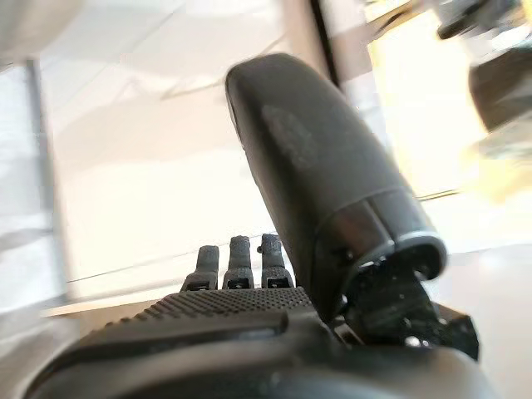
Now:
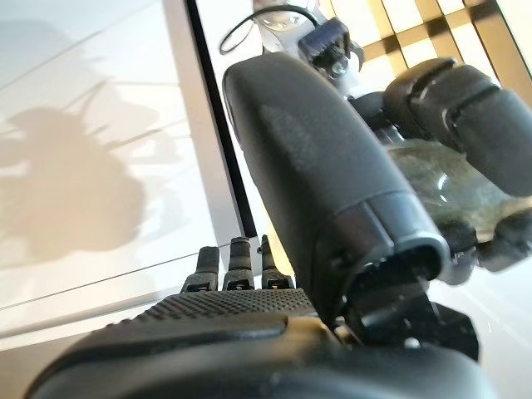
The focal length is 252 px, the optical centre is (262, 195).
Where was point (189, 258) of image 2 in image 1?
hidden
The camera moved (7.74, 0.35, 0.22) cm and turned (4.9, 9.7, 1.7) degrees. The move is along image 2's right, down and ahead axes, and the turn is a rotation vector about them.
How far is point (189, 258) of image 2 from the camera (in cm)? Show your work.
In image 1: hidden, so can't triangulate
Depth ~ 38.6 cm
